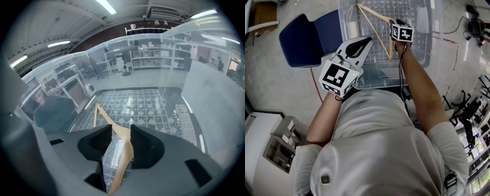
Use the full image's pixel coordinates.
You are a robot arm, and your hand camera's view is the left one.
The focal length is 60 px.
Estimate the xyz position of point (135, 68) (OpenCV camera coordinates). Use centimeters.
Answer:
(6.5, -14.6, 28.2)

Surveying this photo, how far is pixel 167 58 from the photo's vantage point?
6.95 inches

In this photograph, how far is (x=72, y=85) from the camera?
0.213 m

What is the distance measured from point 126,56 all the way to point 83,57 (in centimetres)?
22.8

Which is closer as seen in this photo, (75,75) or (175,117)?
(175,117)

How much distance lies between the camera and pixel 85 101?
12.02 inches

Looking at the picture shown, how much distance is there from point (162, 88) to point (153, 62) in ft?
0.449

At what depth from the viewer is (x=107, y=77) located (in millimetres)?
347

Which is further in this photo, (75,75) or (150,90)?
(150,90)

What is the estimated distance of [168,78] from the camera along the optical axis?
20.6 cm

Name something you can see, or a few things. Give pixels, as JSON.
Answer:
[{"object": "wooden hanger", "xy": [125, 147]}]

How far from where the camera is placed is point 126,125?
20.8cm

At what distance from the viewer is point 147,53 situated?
0.723 ft

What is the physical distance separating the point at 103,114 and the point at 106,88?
209 millimetres

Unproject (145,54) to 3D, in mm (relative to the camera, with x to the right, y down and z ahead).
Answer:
(105, -198, 224)

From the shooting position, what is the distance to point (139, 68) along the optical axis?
0.274 m

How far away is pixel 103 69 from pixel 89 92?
0.557ft

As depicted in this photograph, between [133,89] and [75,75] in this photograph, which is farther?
[133,89]
